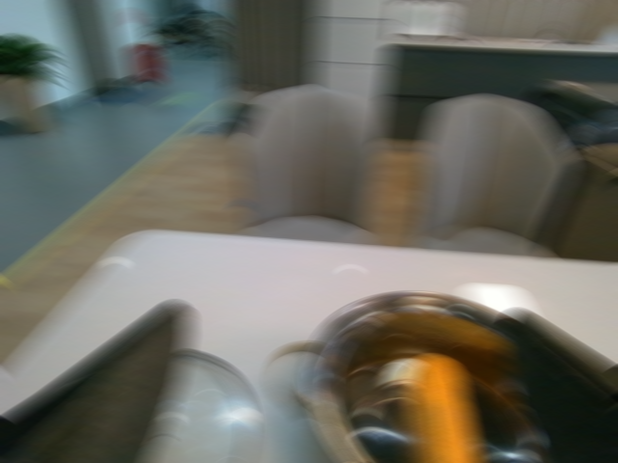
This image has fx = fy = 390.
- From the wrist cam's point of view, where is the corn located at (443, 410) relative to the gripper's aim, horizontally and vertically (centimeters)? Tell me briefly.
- Roughly 11.0 centimeters to the right and 23.1 centimeters down.
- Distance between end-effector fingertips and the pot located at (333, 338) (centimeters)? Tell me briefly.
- Close to 29.9 centimeters.
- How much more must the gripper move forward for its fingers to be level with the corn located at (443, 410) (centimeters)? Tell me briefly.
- 13.7 centimeters in the pointing direction.
